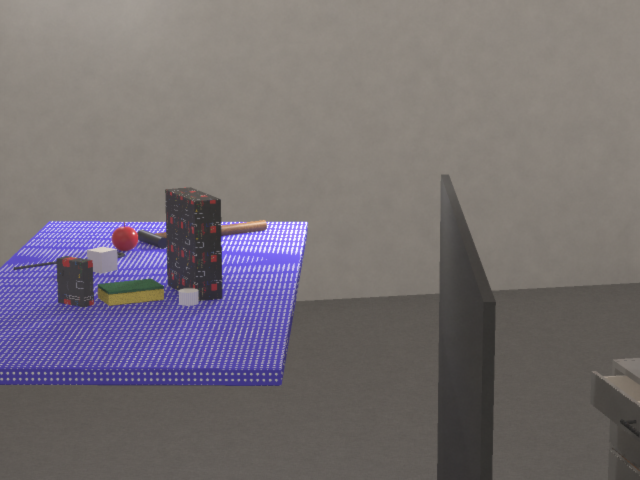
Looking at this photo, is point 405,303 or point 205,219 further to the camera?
point 405,303

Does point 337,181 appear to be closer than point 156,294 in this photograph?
No

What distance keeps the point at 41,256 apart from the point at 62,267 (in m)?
0.46

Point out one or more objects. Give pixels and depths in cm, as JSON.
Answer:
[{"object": "block", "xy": [103, 259], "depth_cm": 319.5}]

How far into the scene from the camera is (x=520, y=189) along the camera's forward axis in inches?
266.82

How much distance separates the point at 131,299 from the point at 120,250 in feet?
1.64

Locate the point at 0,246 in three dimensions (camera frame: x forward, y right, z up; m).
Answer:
(6.348, -1.337, -0.027)

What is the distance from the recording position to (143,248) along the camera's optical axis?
11.311 ft

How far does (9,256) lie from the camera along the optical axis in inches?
250.53

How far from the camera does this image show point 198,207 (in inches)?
114.81

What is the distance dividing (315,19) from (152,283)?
3619mm

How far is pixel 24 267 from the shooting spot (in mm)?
3244

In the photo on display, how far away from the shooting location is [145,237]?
11.434 feet

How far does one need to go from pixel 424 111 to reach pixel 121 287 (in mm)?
3821

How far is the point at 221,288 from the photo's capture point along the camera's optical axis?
2969 mm

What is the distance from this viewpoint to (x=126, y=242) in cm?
339.2

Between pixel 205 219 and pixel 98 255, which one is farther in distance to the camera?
pixel 98 255

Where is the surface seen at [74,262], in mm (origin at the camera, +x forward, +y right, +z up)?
(2902, -469, -43)
